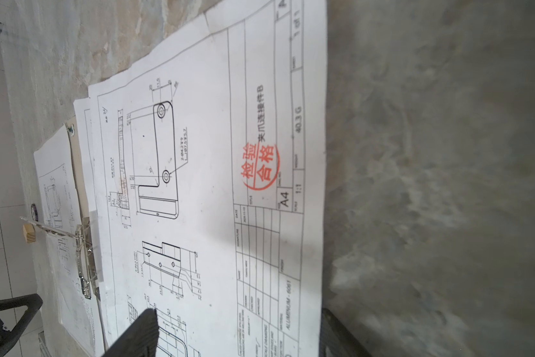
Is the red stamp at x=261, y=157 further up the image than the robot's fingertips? Yep
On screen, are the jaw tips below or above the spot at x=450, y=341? Above
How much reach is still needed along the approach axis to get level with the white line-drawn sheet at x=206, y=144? 2.6 inches
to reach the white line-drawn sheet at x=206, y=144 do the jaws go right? Nope
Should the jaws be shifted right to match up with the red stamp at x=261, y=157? Yep
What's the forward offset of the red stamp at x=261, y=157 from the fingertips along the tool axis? 1.6 inches
